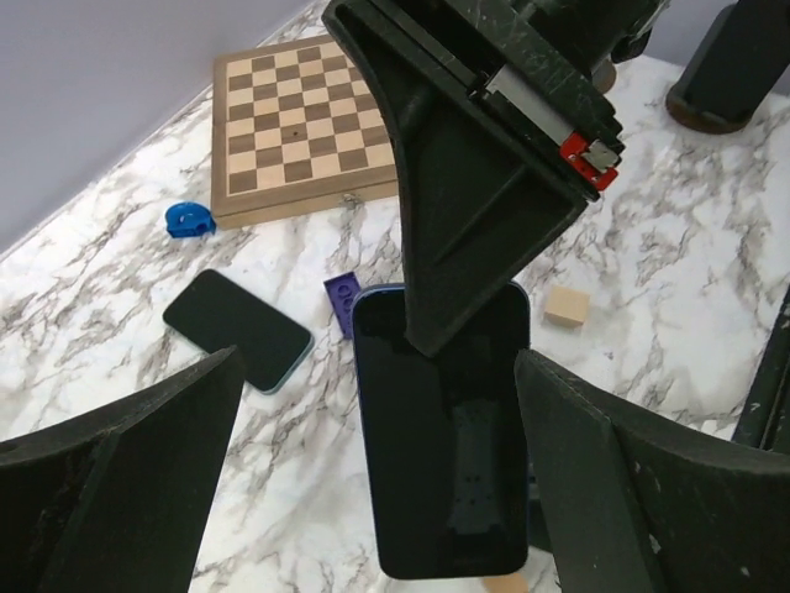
Which side of the frame must the purple brick at <343, 287> be shifted toward so it is in line with the gripper? Return JSON.
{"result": "right"}
Is the purple brick at <343, 287> sitting left or right of the phone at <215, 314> in the photo? Return JSON.
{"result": "right"}
